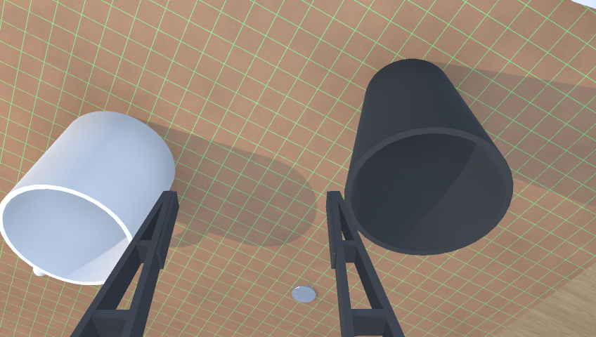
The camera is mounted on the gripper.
Is the distance from the camera to the mug at 98,173 smaller than the distance from the camera to the coin at 303,293? Yes
What's the camera's distance to the cup at 423,170? [mm] 289
Which is the far one, the spot at pixel 265,187 or the spot at pixel 169,1? spot at pixel 265,187
What's the camera's distance to the spot at pixel 95,152? [mm] 294
The spot at pixel 443,46 — depth? [mm] 284
Need depth of the spot at pixel 379,232 from the camera. [mm] 251
What's the depth of the spot at pixel 242,53 in this frame? [mm] 298
Where along the depth axis is the spot at pixel 301,307, counting from the camera? [mm] 435
